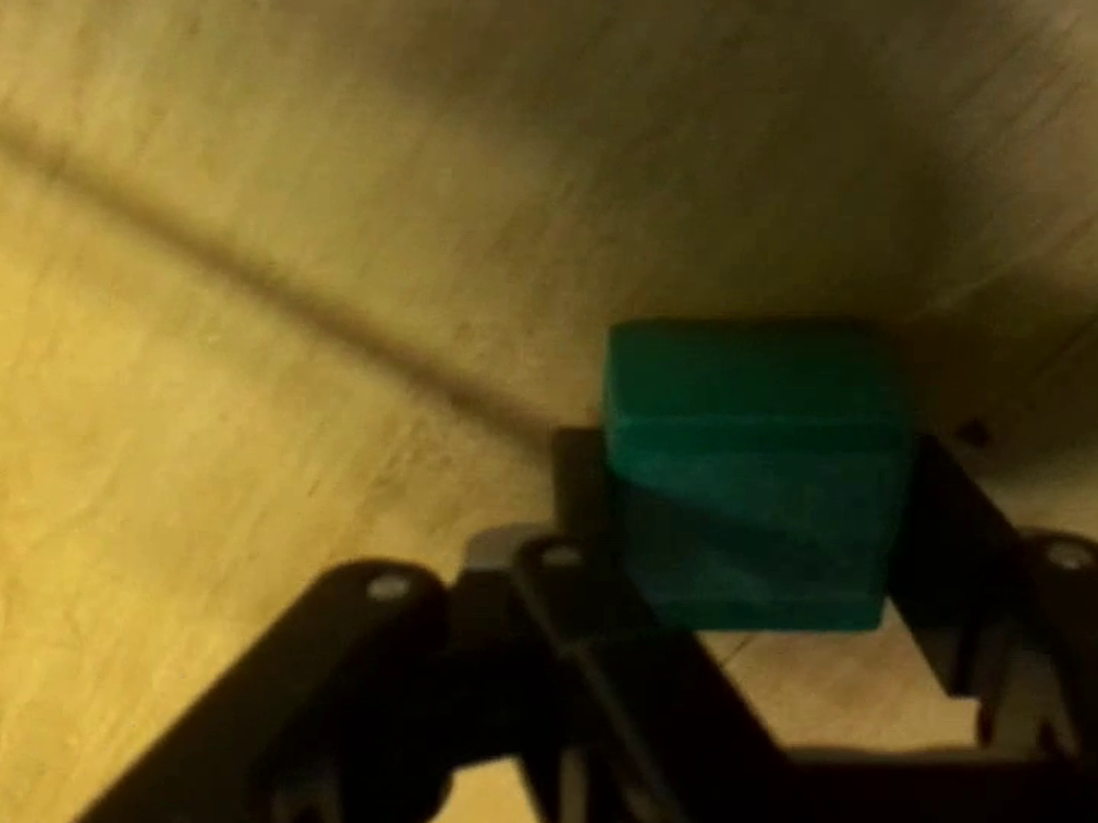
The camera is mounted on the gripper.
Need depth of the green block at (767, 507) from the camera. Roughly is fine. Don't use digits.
six inches
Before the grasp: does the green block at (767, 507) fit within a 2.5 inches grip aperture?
yep
